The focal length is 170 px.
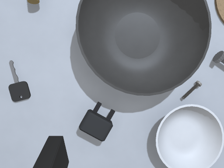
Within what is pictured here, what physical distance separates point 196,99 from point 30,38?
0.266 meters

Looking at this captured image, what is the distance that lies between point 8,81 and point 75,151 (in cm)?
14.1

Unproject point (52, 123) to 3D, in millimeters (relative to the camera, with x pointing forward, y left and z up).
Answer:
(256, 87, -58)

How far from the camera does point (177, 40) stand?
255 mm

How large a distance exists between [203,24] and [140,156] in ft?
0.683

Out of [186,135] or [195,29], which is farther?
[186,135]

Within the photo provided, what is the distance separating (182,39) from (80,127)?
19.1cm

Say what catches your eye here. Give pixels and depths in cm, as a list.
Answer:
- bowl (143, 42): 25.9 cm
- charger (96, 123): 23.5 cm
- bolt (192, 89): 26.4 cm
- key (18, 87): 24.7 cm

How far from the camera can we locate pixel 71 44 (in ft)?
0.836

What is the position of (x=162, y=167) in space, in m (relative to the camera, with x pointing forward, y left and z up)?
(0.271, -0.079, -0.130)

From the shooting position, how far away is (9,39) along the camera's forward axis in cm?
24.8

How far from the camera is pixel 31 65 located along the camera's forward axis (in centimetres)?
25.1

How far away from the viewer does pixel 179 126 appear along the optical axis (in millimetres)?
267

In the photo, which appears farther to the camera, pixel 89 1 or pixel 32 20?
pixel 32 20

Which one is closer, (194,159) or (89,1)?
(89,1)

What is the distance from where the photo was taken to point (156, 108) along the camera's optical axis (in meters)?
0.267

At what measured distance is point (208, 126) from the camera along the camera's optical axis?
0.263 meters

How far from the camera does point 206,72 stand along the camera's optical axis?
10.72 inches
